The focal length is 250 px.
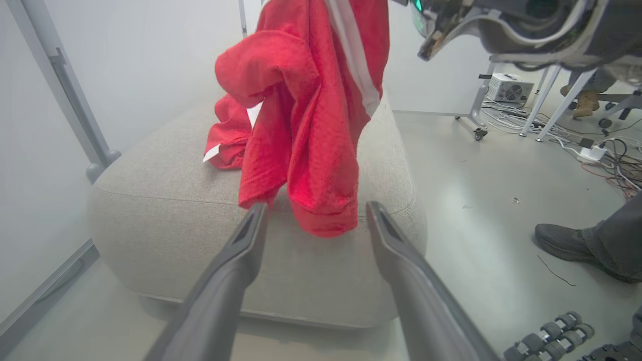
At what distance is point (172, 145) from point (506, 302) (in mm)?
805

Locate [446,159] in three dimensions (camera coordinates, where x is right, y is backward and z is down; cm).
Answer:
(57.4, -112.9, -14.5)

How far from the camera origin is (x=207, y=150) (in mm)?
373

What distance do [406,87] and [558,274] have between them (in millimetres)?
1155

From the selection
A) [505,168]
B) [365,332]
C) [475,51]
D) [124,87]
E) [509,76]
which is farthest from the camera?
[509,76]

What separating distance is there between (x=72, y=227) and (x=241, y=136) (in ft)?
1.89

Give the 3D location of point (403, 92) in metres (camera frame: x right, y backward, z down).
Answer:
(0.477, -1.439, -0.582)

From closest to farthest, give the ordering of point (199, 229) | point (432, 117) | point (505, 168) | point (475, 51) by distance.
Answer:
point (199, 229) → point (505, 168) → point (475, 51) → point (432, 117)

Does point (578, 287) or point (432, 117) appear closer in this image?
point (578, 287)

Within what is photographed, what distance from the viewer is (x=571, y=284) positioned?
0.61 meters

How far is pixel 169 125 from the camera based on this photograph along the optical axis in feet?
1.70

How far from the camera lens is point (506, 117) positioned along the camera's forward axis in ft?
5.30

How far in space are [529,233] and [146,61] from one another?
133.1 cm

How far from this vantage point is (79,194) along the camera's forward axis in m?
0.59

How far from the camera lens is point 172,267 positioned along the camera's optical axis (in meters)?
0.39

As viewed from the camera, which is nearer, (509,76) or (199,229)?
(199,229)

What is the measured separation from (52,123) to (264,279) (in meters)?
0.61

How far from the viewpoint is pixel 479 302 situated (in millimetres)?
578

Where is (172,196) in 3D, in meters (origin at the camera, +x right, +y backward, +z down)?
(-0.218, -0.352, 0.008)

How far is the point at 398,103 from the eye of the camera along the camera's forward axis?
4.859 ft

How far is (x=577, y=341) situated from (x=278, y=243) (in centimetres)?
59.6

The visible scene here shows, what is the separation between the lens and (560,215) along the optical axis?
83.2 cm

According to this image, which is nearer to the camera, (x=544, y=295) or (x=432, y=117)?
(x=544, y=295)
